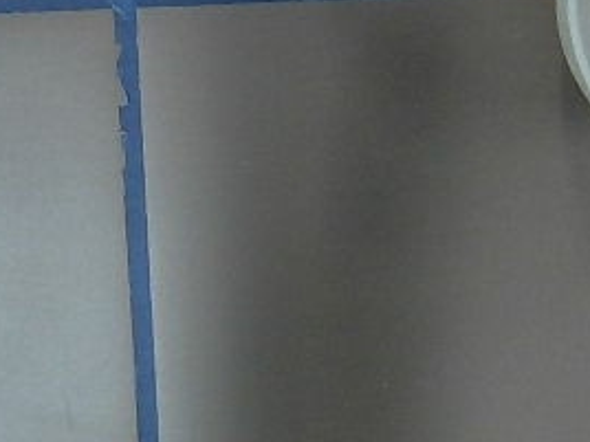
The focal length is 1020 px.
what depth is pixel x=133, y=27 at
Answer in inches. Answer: Approximately 17.7 inches
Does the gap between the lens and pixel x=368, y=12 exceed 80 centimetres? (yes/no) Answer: No
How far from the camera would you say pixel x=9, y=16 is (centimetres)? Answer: Approximately 44.3 centimetres
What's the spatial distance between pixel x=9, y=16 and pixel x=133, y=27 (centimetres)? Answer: Approximately 5.4 centimetres
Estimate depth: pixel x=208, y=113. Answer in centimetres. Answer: Approximately 45.7 centimetres
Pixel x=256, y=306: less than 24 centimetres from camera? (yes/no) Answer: No
